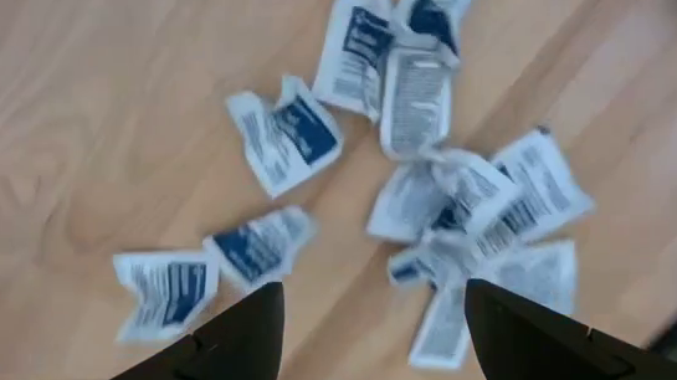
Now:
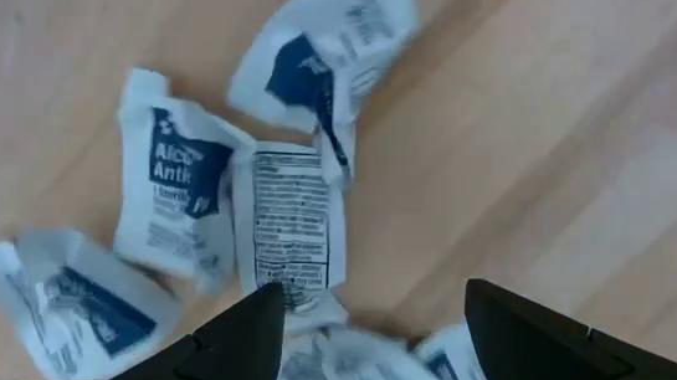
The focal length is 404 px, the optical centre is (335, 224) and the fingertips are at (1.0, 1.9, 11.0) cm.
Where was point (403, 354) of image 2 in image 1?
[484, 161]
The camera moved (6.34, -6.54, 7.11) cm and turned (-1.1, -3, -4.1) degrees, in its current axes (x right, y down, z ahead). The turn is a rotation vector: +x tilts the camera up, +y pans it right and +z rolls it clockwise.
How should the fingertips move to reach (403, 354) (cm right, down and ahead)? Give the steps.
Match in image 1: (484, 161)
Lens distortion: small
Without the rotation = (484, 161) rotated by (1.1, 3, 4.1) degrees = (514, 163)
Shift in y = 163 - 354 = -191 px
Pixels from centre = 163 - 224 = -61 px
Depth = (focal length × move down - pixels from centre × move ahead) / shift = (404 × (-6.54) - (-61) × 7.11) / (-191) = (-2642.16 - (-433.71)) / (-191) = -2208.45 / (-191) = 11.6 cm
Right of the camera = (x - centre x) × depth / focal length = (403 - 335) × 11.6 / 404 = 2.0 cm
Down from the camera = (y - centre y) × depth / focal length = (354 - 224) × 11.6 / 404 = 3.7 cm
From the fingertips = (right, down, depth) - fingertips = (2.0, 3.7, 11.6) - (1.0, 1.9, 11.0) = (1.0, 1.8, 0.6) cm
If I closed now, would that point be between the fingertips? no
